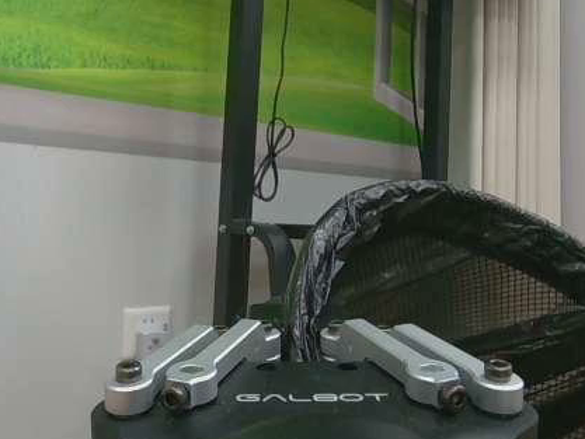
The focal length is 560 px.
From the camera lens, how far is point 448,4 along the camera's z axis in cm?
119.4

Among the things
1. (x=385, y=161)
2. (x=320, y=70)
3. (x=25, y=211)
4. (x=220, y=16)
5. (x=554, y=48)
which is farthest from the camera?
(x=554, y=48)

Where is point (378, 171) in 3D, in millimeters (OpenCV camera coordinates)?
(192, -108, 1249)

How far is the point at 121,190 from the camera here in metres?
0.893

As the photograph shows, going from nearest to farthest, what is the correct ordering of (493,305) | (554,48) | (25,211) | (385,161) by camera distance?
(493,305), (25,211), (385,161), (554,48)

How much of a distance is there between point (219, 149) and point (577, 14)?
1064 mm

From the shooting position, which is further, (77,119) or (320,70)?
(320,70)

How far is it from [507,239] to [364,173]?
934 millimetres

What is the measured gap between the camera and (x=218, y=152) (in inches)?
39.34

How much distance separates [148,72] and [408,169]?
67.1 centimetres

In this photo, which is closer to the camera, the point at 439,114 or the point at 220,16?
the point at 220,16

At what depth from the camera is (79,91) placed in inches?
33.14

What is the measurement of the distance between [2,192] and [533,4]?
4.186ft

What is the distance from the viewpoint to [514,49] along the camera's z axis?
131.5 cm

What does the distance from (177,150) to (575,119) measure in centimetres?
106.9

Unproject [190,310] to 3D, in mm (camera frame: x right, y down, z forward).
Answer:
(-181, 160, 979)

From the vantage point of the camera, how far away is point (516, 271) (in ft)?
0.992

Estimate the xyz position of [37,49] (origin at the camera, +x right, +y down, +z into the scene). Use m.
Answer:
(-0.386, -0.256, 0.801)

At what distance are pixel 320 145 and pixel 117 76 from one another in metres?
0.443

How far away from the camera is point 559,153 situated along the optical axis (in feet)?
4.715

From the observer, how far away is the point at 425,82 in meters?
1.211

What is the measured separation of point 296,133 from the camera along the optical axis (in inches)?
43.50
